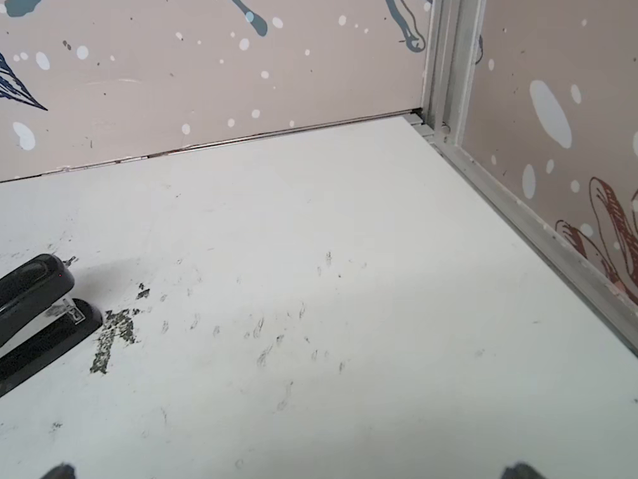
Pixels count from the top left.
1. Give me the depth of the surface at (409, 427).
around 212 mm
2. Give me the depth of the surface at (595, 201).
around 346 mm
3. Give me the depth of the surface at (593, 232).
around 353 mm
